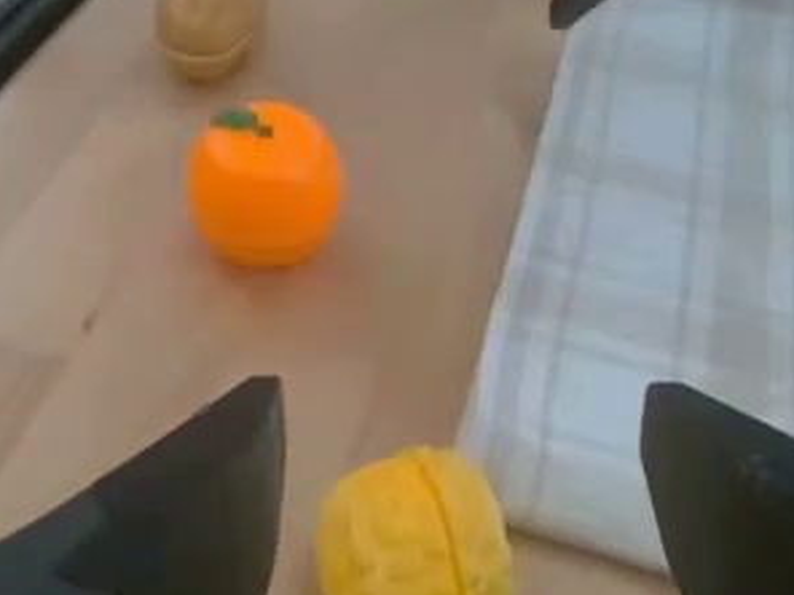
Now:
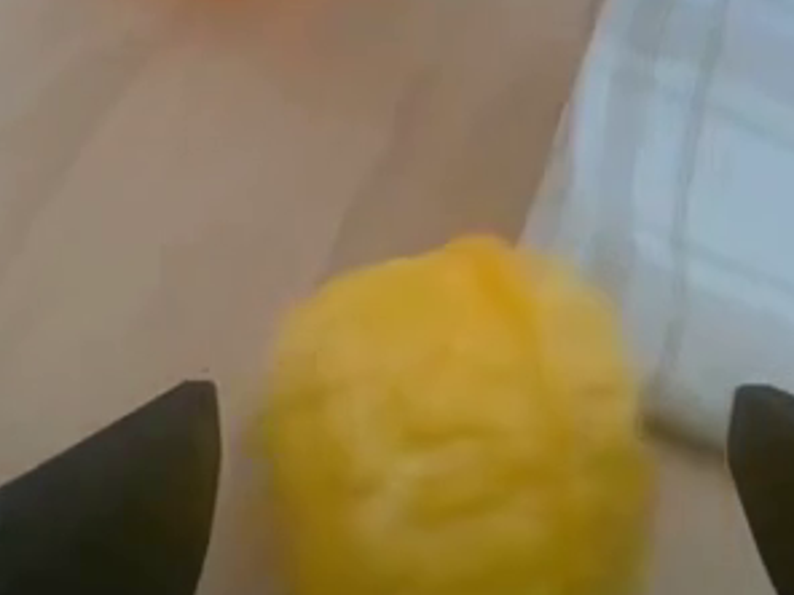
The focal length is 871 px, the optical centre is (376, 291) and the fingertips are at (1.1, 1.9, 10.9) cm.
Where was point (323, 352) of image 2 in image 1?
[344, 508]
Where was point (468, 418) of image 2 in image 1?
[412, 532]
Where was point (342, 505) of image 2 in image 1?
[357, 579]
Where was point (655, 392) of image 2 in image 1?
[527, 516]
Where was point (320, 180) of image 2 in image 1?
[338, 412]
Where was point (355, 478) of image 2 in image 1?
[362, 565]
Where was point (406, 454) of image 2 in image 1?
[384, 551]
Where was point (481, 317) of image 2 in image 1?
[415, 486]
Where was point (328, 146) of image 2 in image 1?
[340, 391]
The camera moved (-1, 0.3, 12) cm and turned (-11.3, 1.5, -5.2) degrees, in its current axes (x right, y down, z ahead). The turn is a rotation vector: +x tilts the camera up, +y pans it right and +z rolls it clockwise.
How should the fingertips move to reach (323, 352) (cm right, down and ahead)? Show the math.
Match in image 1: (344, 508)
Lens distortion: small, but there's too little parallax to triangulate reliably
Depth ≈ 10.0 cm
Right of the camera = (x - centre x) * depth / focal length = (323 - 376) * 10.0 / 871 = -0.6 cm
Down from the camera = (y - centre y) * depth / focal length = (352 - 291) * 10.0 / 871 = 0.7 cm
Offset = (right, down, depth) - fingertips = (-0.6, 0.7, 10.0) - (1.1, 1.9, 10.9) = (-1.7, -1.2, -0.9) cm
Would the fingertips close on that exact spot? maybe
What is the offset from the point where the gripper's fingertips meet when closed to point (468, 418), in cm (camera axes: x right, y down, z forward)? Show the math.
Match in image 1: (412, 532)
Lens distortion: small
Corrected for the turn = (412, 532) rotated by (11.3, -1.5, 5.2) degrees = (375, 356)
Shift in x = 375 - 468 = -93 px
Pixels from centre = 375 - 376 = -1 px
Depth = (focal length * move right - pixels from centre * move ahead) / shift = (871 * (-1) - (-1) * 12) / (-93) = (-871 - (-12)) / (-93) = -859 / (-93) = 9.2 cm
Right of the camera = (x - centre x) * depth / focal length = (468 - 376) * 9.2 / 871 = 1.0 cm
Down from the camera = (y - centre y) * depth / focal length = (418 - 291) * 9.2 / 871 = 1.3 cm
Offset = (right, down, depth) - fingertips = (1.0, 1.3, 9.2) - (1.1, 1.9, 10.9) = (-0.1, -0.6, -1.7) cm
Would the fingertips close on that exact spot? maybe
